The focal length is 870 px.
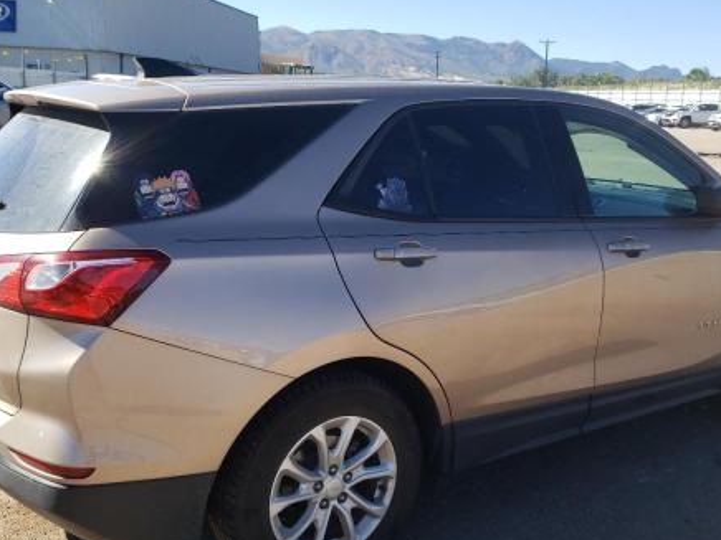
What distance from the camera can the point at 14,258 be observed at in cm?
268

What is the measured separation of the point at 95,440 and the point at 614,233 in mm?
2332

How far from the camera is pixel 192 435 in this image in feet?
8.76

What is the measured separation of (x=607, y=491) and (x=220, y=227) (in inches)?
89.0

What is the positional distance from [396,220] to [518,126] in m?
0.88

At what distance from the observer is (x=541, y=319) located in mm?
3433

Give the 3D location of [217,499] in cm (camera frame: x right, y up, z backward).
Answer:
(-47, -76, -285)

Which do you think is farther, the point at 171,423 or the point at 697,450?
the point at 697,450

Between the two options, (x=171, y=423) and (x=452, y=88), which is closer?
(x=171, y=423)

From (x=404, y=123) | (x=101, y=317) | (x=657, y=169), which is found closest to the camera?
(x=101, y=317)

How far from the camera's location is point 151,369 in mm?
2578

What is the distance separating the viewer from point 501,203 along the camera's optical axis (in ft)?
11.4

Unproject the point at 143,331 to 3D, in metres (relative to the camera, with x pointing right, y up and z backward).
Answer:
(-0.64, -0.18, -2.57)

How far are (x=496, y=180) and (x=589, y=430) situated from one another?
1212 mm

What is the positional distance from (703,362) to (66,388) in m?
3.08

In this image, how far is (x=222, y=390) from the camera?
2.68 meters

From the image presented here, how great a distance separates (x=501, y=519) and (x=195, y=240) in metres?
1.85

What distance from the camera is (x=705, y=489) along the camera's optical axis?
3934 millimetres

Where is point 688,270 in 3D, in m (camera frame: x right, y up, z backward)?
(1.54, 0.00, -4.02)

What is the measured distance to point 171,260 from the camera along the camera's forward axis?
2651mm

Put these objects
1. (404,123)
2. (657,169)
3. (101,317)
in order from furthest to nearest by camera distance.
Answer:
1. (657,169)
2. (404,123)
3. (101,317)

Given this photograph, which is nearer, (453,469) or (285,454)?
(285,454)

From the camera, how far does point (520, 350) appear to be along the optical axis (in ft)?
11.2
